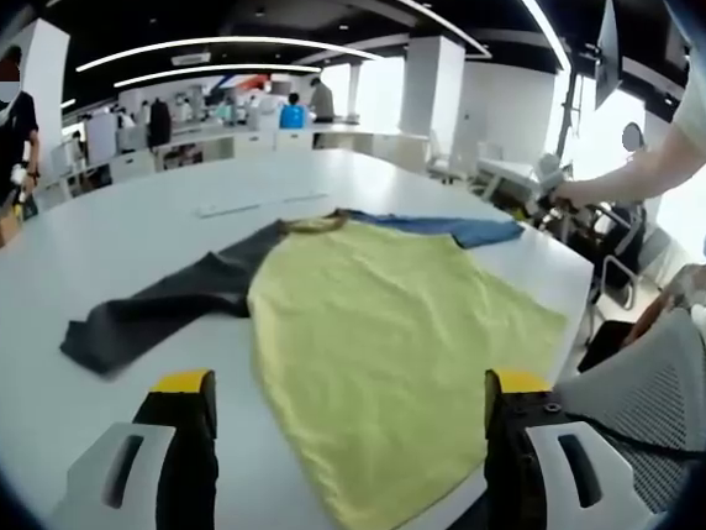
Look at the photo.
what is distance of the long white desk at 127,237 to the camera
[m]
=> 0.360
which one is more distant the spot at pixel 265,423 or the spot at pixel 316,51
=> spot at pixel 316,51
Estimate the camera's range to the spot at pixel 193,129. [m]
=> 3.683
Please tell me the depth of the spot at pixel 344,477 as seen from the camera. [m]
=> 0.133
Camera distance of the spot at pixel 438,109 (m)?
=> 3.658
